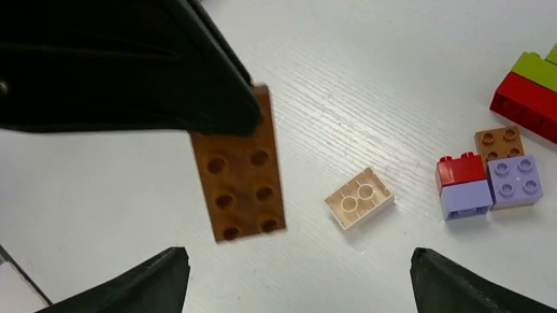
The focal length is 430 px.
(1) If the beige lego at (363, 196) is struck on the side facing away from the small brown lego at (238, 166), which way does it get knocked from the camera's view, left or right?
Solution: Left
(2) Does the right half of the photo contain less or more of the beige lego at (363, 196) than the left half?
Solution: More
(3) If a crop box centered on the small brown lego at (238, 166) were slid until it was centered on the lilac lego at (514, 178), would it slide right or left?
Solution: Right
